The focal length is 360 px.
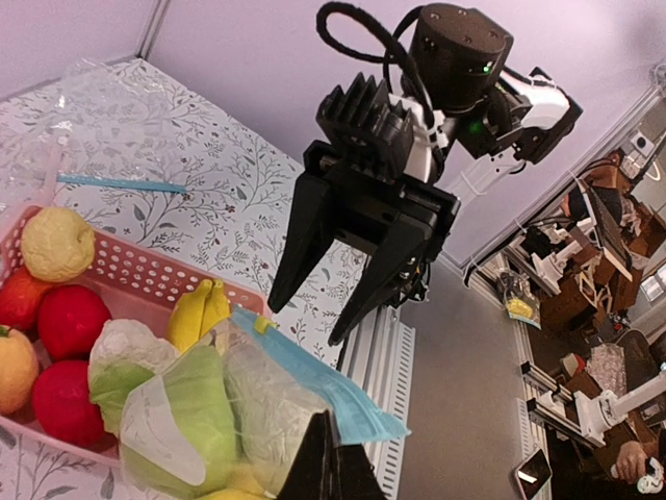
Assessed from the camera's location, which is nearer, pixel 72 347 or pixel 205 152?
pixel 72 347

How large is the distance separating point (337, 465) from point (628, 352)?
183.1cm

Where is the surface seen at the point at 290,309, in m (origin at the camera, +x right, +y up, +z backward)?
(-0.055, -0.092, -0.498)

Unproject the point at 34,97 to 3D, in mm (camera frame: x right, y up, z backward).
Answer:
(-522, 262, -440)

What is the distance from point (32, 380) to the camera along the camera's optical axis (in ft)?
0.678

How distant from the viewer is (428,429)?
48.8 cm

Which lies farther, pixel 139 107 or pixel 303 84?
pixel 303 84

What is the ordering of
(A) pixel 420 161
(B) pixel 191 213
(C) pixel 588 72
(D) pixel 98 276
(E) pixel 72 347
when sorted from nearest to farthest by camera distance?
(A) pixel 420 161 → (E) pixel 72 347 → (D) pixel 98 276 → (B) pixel 191 213 → (C) pixel 588 72

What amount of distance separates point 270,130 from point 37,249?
645mm

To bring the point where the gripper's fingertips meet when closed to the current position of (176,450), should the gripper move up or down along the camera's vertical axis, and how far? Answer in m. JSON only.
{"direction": "down", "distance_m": 0.039}

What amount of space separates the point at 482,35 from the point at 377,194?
0.398 feet

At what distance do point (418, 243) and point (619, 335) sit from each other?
5.806 ft

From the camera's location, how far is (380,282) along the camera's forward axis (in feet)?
0.614

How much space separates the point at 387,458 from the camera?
1.363ft

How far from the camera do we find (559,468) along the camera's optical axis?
2.116 ft

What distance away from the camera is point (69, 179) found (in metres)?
0.402

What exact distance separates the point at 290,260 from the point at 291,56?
65.7cm

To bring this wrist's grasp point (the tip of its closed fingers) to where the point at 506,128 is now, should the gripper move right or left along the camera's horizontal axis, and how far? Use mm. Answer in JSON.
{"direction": "right", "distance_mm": 144}

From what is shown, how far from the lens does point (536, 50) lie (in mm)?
570

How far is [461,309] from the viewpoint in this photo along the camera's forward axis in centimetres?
77.2

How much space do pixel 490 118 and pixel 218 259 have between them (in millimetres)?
386

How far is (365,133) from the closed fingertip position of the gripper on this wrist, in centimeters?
10.0

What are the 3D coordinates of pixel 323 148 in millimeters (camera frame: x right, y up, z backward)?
(-4, 60, -213)

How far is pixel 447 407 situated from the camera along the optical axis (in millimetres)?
542

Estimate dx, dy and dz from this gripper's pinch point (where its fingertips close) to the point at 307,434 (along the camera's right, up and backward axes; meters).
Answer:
(-0.006, 0.006, 0.015)

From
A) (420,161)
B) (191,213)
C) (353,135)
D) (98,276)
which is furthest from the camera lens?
(191,213)

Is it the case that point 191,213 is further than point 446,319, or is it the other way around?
point 446,319
